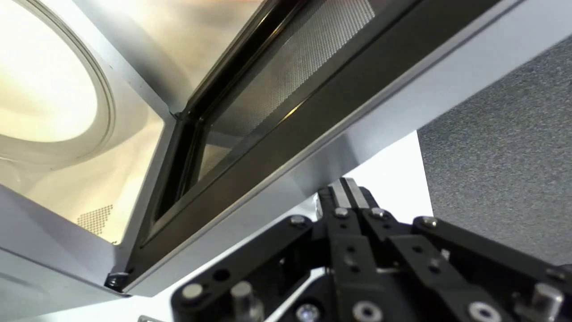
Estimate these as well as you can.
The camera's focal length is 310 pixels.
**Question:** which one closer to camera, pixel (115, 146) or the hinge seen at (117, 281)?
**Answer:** the hinge seen at (117, 281)

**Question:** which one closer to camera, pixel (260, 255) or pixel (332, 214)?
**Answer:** pixel (260, 255)

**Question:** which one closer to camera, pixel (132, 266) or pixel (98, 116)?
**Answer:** pixel (132, 266)

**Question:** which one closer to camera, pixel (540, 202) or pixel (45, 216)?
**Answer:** pixel (45, 216)

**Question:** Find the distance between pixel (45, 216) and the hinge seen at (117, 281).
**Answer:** approx. 0.077 meters

